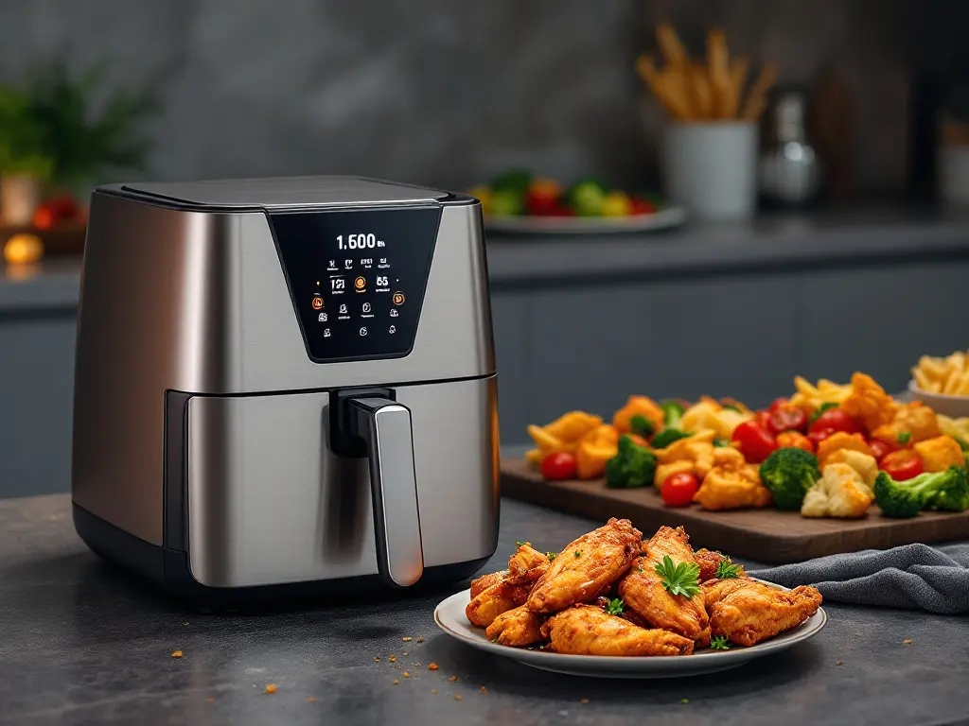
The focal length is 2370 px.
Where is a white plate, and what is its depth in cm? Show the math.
Pixel: (620, 664)
Edges: (434, 620), (812, 635)
Span in the image = √((812 - 434)² + (635 - 620)²) = 378 px
Physical span ≈ 24.4 cm
Distance from the camera = focal length · physical span / span in the image = 2370 · 24.4 / 378 = 153.0 cm
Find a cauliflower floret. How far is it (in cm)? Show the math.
Pixel: (837, 493)
Edges: (801, 505), (867, 487)
Span in the image = √((867 - 801)² + (505 - 487)²) = 68 px
Physical span ≈ 5.5 cm
Distance from the camera = focal length · physical span / span in the image = 2370 · 5.5 / 68 = 191.7 cm
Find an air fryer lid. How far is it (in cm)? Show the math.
Pixel: (284, 194)
Edges: (121, 188), (447, 194)
Span in the image = √((447 - 121)² + (194 - 188)²) = 326 px
Physical span ≈ 24.0 cm
Distance from the camera = focal length · physical span / span in the image = 2370 · 24.0 / 326 = 174.5 cm
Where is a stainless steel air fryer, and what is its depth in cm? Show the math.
Pixel: (285, 387)
Edges: (81, 290), (497, 485)
Span in the image = √((497 - 81)² + (485 - 290)²) = 459 px
Physical span ≈ 32.9 cm
Distance from the camera = focal length · physical span / span in the image = 2370 · 32.9 / 459 = 169.9 cm
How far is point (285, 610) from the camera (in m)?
1.73
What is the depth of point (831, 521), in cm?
189.3
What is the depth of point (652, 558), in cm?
159.4
